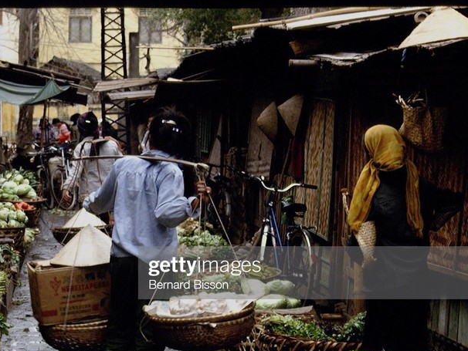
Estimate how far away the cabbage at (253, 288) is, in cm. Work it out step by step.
Edge pixels: (240, 283), (266, 291)
True span ≈ 30.8 cm
Span in pixels = √((266 - 240)² + (291 - 283)²) = 27 px
Focal length ≈ 810 px
Depth = focal length · true span / span in pixels = 810 · 30.8 / 27 = 924.0 cm
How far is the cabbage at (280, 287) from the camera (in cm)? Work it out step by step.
Edge pixels: (265, 285), (294, 288)
True span ≈ 33.5 cm
Span in pixels = √((294 - 265)² + (288 - 285)²) = 29 px
Depth = focal length · true span / span in pixels = 810 · 33.5 / 29 = 935.7 cm
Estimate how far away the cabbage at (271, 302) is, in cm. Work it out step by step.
Edge pixels: (256, 301), (287, 301)
True span ≈ 33.2 cm
Span in pixels = 287 - 256 = 31 px
Depth = focal length · true span / span in pixels = 810 · 33.2 / 31 = 867.5 cm
